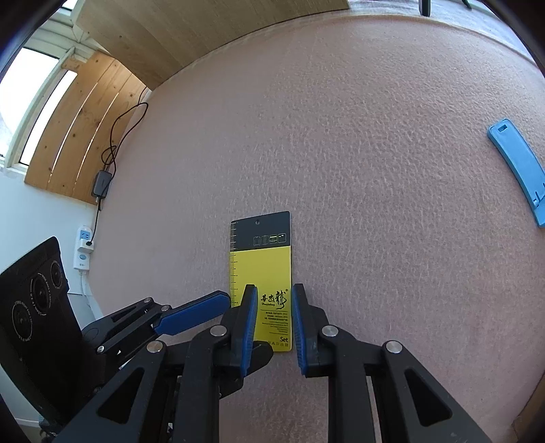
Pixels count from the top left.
closer: the spot at pixel (359, 349) or the spot at pixel (293, 120): the spot at pixel (359, 349)
excess range of the spot at pixel (266, 201) relative to the spot at pixel (372, 194): 3.6 centimeters
viewer distance to the spot at pixel (323, 336): 7.4 centimeters
deeper of the spot at pixel (201, 73) and the spot at pixel (279, 248): the spot at pixel (201, 73)
distance between the spot at pixel (201, 73) and the spot at pixel (279, 248): 35.1 centimeters
